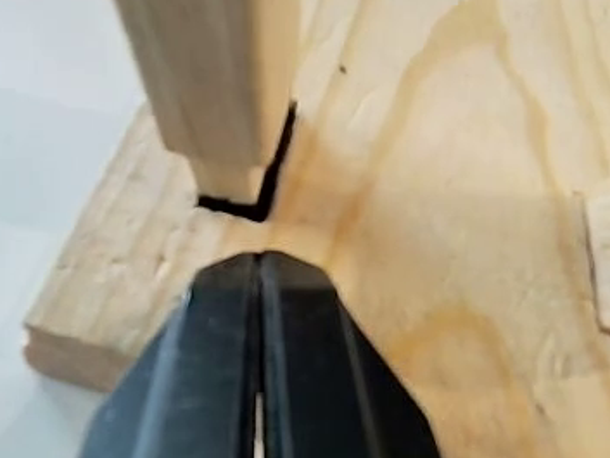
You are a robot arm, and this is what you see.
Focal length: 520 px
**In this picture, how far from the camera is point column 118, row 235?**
99 mm

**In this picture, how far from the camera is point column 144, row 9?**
65 mm

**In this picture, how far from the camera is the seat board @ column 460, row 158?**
135 mm

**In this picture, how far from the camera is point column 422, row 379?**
101 mm

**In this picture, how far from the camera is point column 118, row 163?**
108 mm

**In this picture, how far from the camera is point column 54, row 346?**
90 mm

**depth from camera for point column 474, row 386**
103 mm

